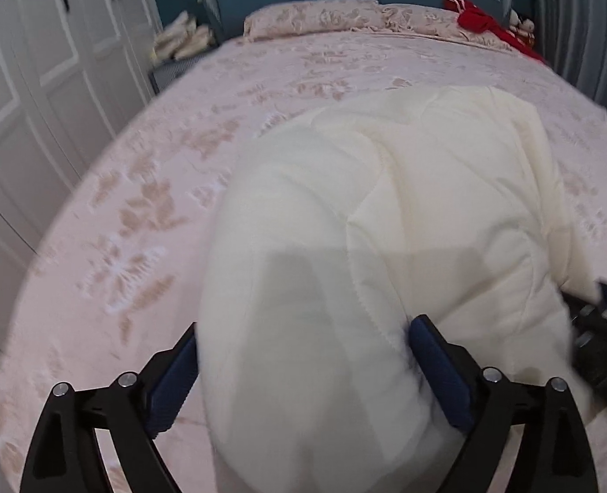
The depth gap between point column 511, row 261 and the farther point column 459, row 46 is 706 mm.
Point column 453, row 211 appears at a camera distance of 106 mm.
The nearer to the camera, of point column 317, row 399 and point column 351, row 15, is point column 317, row 399.
Taking depth into account, point column 500, row 228 and point column 351, row 15 are 1327 mm apart.
